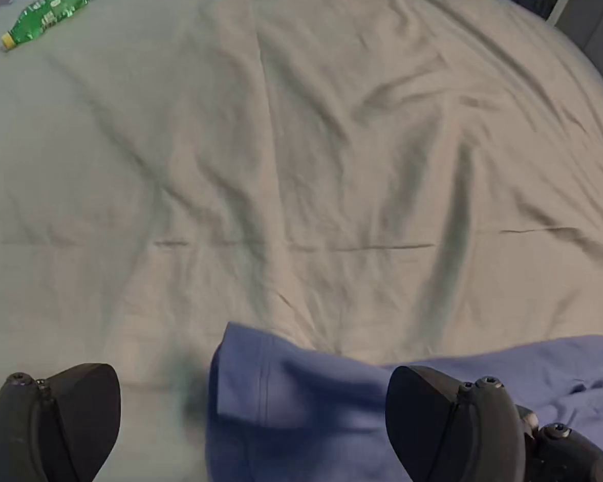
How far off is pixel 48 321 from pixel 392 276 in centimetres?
19.1

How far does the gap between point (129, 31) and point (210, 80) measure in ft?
0.492

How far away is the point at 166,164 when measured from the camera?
0.159m

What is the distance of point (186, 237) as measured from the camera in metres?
0.144

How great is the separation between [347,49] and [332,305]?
229mm

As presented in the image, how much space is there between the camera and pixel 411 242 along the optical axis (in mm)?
163

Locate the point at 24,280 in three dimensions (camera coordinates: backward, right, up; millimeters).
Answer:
(-118, -161, -26)

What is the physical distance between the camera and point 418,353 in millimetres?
139

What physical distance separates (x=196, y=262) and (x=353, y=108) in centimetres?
15.4

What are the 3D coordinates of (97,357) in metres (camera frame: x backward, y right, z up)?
(-0.113, -0.099, -0.060)

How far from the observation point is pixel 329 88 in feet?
0.672

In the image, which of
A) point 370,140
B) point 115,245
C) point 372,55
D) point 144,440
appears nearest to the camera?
point 144,440

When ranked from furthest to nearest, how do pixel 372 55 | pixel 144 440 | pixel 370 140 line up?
1. pixel 372 55
2. pixel 370 140
3. pixel 144 440

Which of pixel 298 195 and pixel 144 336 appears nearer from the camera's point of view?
pixel 144 336

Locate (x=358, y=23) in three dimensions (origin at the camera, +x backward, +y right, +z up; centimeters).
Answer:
(-26.1, 7.2, 23.7)

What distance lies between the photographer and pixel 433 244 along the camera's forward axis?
16.5cm

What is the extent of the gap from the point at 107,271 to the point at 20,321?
0.222ft

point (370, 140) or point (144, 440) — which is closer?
point (144, 440)

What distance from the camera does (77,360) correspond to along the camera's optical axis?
11.0 cm

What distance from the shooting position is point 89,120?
166 mm

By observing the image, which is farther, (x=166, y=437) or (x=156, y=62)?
(x=156, y=62)

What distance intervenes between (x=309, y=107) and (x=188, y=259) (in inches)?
5.24

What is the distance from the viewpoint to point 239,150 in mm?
170
